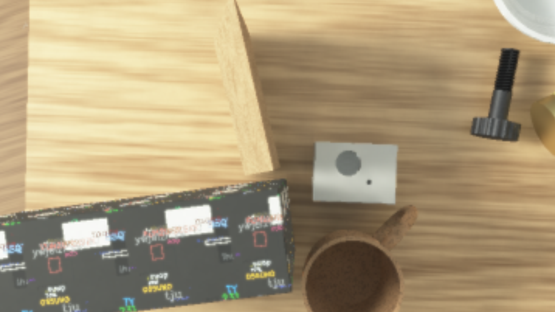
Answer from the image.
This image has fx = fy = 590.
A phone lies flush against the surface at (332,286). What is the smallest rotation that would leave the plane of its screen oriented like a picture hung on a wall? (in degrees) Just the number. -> 90
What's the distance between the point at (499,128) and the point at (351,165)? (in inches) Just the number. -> 4.8
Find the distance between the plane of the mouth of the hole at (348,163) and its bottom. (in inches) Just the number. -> 0.5
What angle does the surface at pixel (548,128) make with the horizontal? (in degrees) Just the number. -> 90
